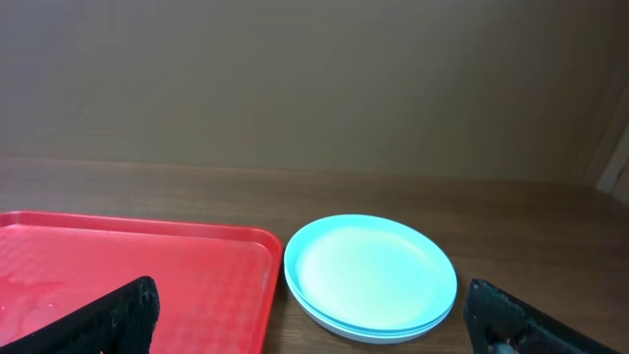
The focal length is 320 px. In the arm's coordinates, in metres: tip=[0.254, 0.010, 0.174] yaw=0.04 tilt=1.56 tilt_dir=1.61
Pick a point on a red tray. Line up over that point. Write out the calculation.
Red tray: pixel (73, 256)
Going straight down, the gripper lands: below the image
Offset right in the image ~ -0.279 m
Offset up in the image ~ 0.228 m
Image right, in the arm's axes = (cos(yaw), sin(yaw)) = (cos(0.04), sin(0.04)) = (0.999, 0.040)
Image up, in the arm's axes = (-sin(yaw), cos(yaw)) = (-0.040, 0.999)
Move = offset right * image right + offset up * image up = -0.279 * (0.999, 0.040) + 0.228 * (-0.040, 0.999) = (-0.288, 0.217) m
New position = tip + move = (0.254, 0.010) + (-0.288, 0.217) = (-0.034, 0.227) m
Distance to move = sqrt((-0.288)**2 + 0.217**2) = 0.361 m
Lined up to begin with (within 0.02 m)? 0.361 >= 0.02, so no
